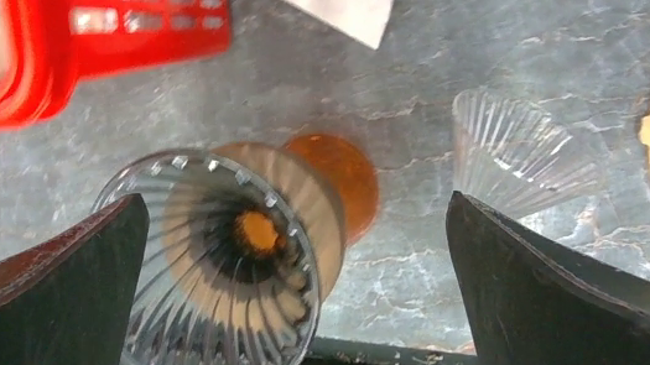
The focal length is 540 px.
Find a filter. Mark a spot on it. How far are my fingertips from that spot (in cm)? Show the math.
Where the fingertips would meet: at (296, 207), depth ≈ 14.9 cm
Filter: at (526, 167), depth ≈ 36.1 cm
Ahead = object depth - fingertip depth = 36.1 - 14.9 = 21.2 cm
Right of the fingertips ≈ 15.3 cm
Down from the fingertips ≈ -0.2 cm
Distance = sqrt(ahead^2 + right^2 + down^2) = sqrt(21.2^2 + 15.3^2 + (-0.2)^2) = 26.1 cm
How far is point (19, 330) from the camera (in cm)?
8.2
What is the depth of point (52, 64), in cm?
18.3
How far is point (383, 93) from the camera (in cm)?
38.3
